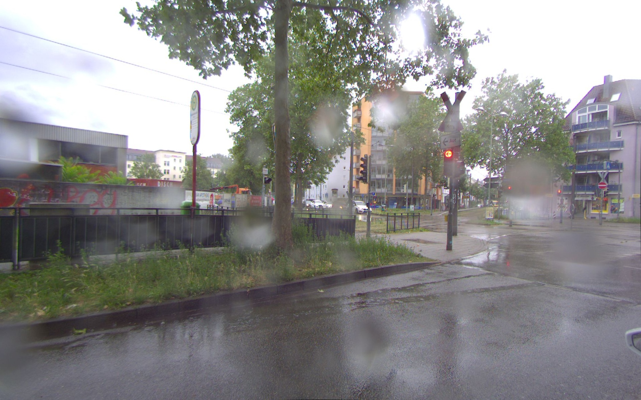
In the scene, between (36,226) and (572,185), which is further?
(572,185)

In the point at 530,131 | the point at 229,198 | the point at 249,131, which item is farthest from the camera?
the point at 530,131

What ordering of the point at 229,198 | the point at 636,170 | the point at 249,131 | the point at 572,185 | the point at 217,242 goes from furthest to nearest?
1. the point at 572,185
2. the point at 636,170
3. the point at 229,198
4. the point at 249,131
5. the point at 217,242

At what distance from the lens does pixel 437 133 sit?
10939mm

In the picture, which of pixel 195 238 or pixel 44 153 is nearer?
pixel 195 238

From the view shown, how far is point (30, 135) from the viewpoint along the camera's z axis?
17646 millimetres

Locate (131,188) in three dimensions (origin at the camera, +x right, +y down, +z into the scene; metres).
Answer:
(-9.70, -0.68, 16.62)

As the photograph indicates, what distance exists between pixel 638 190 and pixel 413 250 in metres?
50.0

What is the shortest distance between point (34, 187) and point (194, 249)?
11.7m

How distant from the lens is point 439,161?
10785mm

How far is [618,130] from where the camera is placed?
1675 inches

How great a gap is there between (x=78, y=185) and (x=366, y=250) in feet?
44.1

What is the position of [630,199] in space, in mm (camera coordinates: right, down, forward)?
(39065, -306, 41712)

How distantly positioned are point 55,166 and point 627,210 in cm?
5731

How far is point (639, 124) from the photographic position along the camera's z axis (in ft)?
137

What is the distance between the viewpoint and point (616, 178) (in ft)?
140

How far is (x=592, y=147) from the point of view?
44228mm

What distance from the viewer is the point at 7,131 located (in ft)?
55.7

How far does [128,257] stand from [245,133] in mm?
20840

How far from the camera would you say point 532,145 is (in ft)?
124

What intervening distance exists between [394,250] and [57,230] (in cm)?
718

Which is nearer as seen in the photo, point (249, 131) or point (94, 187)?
point (94, 187)

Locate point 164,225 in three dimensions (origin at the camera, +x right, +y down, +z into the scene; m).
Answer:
(-3.35, 0.48, 6.97)
